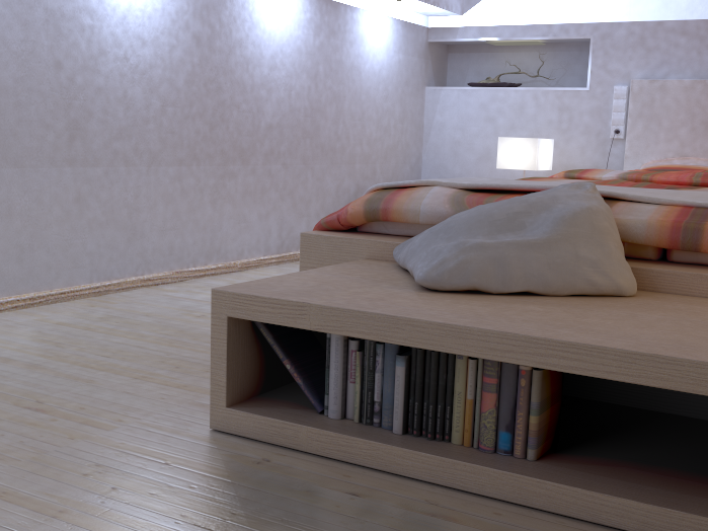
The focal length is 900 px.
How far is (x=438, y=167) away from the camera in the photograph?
18.4ft

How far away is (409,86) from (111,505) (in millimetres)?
4231

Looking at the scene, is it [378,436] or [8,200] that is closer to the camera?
[378,436]

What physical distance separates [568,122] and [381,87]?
1.09 m

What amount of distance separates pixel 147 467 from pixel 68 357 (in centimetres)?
89

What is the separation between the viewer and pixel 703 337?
5.09ft

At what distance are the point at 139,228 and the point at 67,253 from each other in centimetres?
37

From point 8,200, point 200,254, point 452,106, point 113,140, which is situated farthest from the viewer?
point 452,106

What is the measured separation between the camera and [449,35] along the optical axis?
18.0 feet

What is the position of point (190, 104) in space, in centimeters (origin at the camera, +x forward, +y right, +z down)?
(375, -68, -67)

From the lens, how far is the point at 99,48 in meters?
3.30

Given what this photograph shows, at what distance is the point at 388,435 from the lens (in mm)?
1743

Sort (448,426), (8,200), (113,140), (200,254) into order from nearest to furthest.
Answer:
1. (448,426)
2. (8,200)
3. (113,140)
4. (200,254)

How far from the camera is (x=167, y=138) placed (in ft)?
12.0

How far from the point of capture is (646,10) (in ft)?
16.0

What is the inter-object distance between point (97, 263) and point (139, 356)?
991mm

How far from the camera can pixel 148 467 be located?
1.68 metres

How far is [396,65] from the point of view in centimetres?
524

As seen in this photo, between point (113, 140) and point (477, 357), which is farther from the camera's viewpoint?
point (113, 140)

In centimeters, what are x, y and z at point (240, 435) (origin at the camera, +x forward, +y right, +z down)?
(187, -24, 35)

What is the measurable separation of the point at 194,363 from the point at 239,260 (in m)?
1.69

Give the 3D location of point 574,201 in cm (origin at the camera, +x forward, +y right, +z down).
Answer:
(208, 51, -15)

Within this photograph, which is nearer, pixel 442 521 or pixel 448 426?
pixel 442 521
